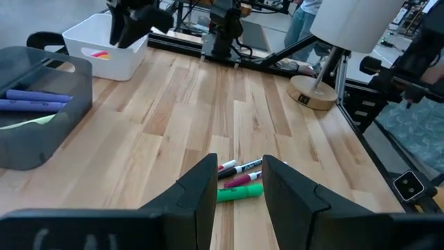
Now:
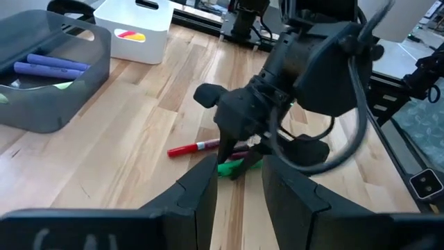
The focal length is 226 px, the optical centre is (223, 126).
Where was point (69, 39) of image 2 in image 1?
[49, 72]
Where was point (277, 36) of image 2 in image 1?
[256, 52]
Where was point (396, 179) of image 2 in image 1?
[381, 183]
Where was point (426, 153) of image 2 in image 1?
[411, 151]
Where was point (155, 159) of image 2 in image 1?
[142, 186]
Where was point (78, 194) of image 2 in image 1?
hidden
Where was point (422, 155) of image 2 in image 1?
[407, 154]
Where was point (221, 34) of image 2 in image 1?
[202, 55]
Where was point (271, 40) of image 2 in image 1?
[251, 57]
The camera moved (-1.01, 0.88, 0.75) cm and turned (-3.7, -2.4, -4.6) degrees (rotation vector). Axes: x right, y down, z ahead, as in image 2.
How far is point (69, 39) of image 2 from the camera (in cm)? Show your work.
Same point in image 1: (49, 72)
Lens distortion: small
Corrected for the turn = (49, 72) rotated by (3.7, 2.4, 4.6) degrees = (66, 45)
Parallax in y = 45 - 39 = 6 px, too small to triangulate
Depth by eye ~ 40.7 cm
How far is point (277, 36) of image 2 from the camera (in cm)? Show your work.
Same point in image 1: (256, 52)
Lens distortion: small
Corrected for the turn = (256, 52) rotated by (3.7, 2.4, 4.6) degrees = (273, 38)
Parallax in x = 273 - 277 = -4 px, too small to triangulate
Depth by eye ~ 75.7 cm
